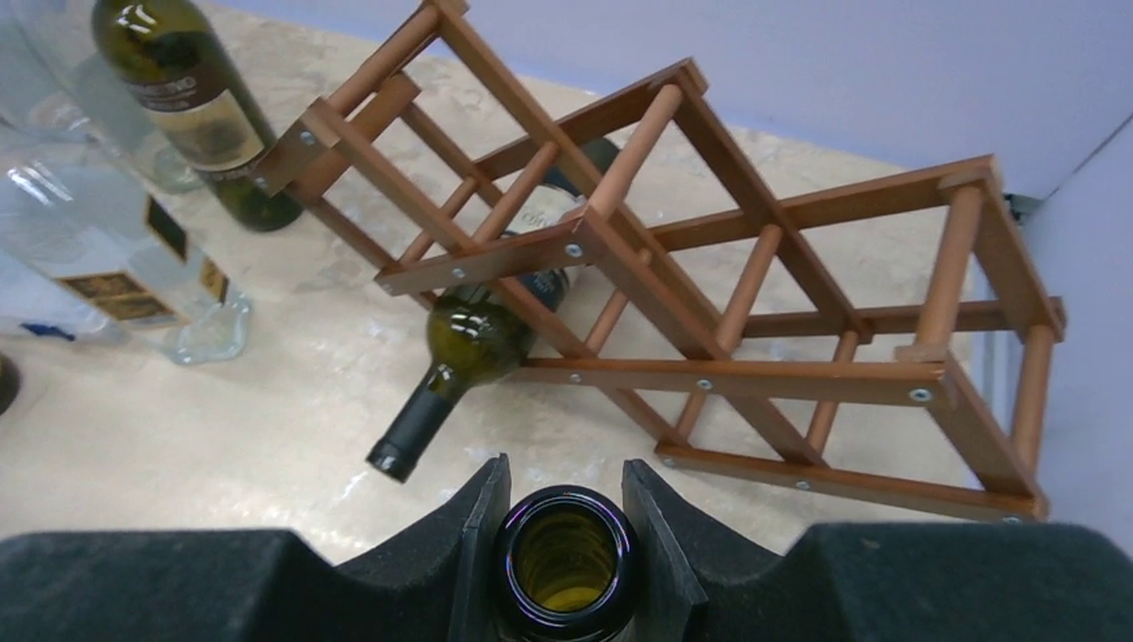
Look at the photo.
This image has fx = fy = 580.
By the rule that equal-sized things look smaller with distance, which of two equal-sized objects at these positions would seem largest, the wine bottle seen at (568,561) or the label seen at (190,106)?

the wine bottle

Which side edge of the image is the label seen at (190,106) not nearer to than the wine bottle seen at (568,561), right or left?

right

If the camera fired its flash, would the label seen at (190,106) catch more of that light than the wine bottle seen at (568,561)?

no

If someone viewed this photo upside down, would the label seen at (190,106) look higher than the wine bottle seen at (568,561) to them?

no

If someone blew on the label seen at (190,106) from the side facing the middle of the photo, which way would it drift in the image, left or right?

left

